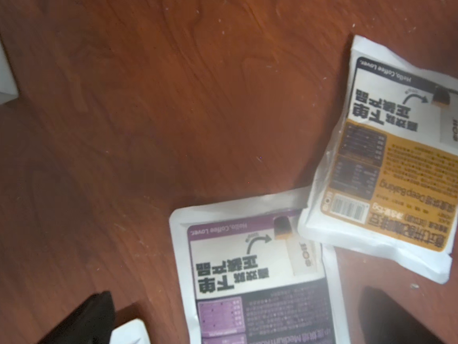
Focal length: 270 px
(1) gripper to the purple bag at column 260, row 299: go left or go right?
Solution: right
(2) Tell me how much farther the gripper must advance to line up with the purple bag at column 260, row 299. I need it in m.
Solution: 0.045 metres
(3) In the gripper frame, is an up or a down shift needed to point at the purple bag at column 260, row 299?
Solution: down
